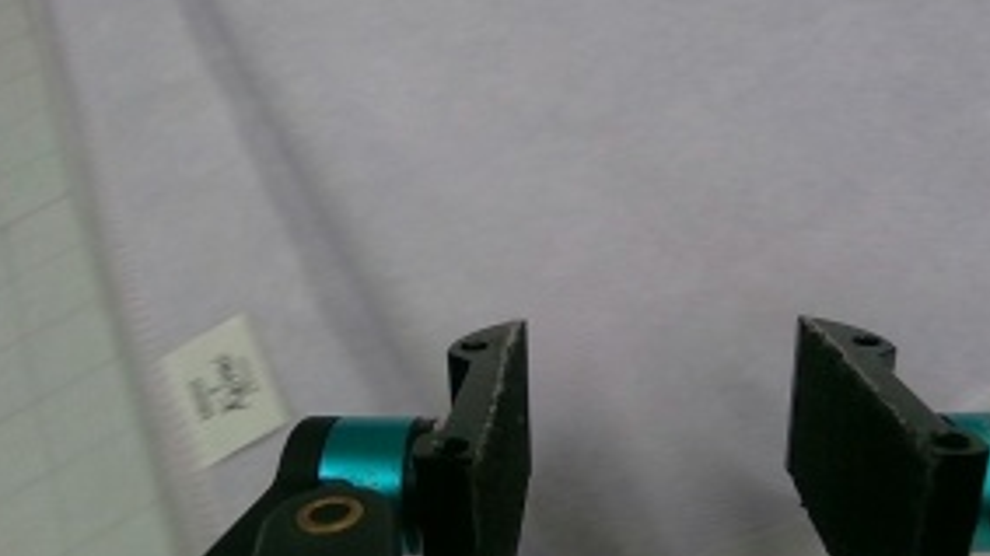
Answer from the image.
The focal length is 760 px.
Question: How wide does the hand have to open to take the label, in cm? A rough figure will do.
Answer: 2

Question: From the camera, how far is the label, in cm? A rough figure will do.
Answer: 16

